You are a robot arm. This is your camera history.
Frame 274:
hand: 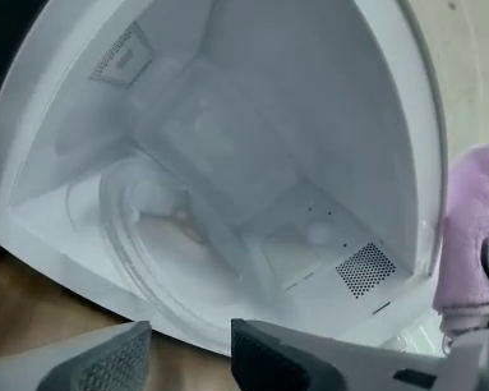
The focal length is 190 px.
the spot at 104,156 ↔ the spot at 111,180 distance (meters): 0.044
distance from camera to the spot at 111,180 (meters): 0.157
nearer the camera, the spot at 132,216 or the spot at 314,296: spot at 132,216
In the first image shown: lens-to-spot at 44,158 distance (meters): 0.069
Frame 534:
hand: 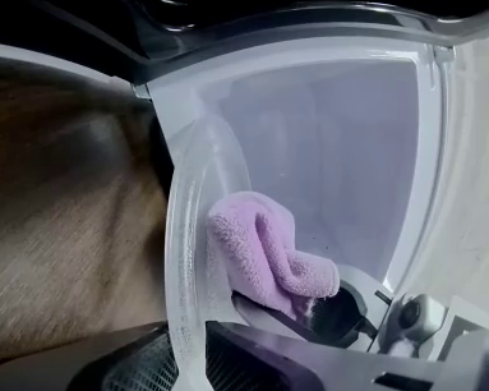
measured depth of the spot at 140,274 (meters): 0.110
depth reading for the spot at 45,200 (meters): 0.052
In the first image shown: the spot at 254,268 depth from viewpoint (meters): 0.301
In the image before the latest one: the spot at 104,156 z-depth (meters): 0.176
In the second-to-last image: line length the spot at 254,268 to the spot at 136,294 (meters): 0.228
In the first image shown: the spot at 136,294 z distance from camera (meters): 0.096
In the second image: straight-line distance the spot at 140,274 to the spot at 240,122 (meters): 0.353
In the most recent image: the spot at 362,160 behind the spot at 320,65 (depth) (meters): 0.042
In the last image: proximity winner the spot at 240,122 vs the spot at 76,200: spot at 76,200
